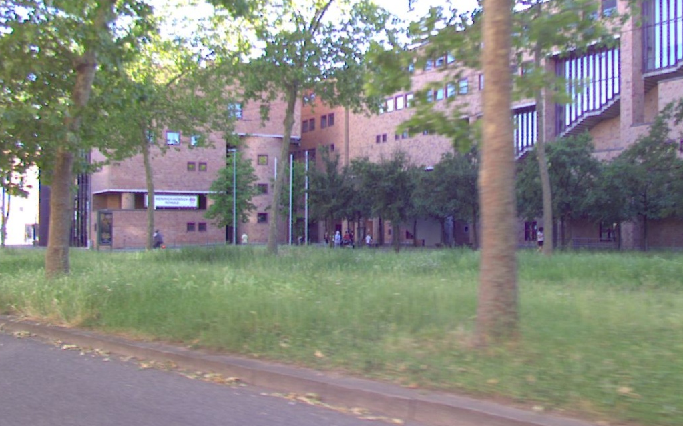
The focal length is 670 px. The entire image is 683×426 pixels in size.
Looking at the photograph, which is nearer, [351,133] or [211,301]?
[211,301]

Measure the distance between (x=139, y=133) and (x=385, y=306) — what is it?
31.7m

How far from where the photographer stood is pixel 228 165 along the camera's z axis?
67.5m

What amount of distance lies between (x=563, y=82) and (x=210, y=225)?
204 feet

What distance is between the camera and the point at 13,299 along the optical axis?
1198 centimetres

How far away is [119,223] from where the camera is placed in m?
74.7

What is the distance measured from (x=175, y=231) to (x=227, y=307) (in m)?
69.6

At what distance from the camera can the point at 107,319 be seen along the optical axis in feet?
31.3

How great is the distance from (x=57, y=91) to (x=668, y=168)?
82.8 ft

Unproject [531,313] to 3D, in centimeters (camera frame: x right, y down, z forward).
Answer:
(185, 95, 631)

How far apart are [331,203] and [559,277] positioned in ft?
92.7

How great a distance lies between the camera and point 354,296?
9829 millimetres

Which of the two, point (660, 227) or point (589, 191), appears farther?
point (660, 227)

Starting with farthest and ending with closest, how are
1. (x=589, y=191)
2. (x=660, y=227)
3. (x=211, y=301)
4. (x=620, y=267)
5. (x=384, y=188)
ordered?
(x=660, y=227)
(x=384, y=188)
(x=589, y=191)
(x=620, y=267)
(x=211, y=301)

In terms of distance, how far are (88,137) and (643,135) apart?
71.2 ft

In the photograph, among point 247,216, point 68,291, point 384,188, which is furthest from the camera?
point 247,216

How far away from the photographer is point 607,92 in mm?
50915

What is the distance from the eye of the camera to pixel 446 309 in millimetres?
8670

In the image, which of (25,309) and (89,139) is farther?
(89,139)

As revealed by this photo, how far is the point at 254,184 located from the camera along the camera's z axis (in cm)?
6761

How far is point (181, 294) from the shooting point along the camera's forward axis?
1063 centimetres

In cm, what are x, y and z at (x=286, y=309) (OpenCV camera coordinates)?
(-64, 113, 819)

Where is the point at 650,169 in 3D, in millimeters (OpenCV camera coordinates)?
(14127, -1973, 29086)
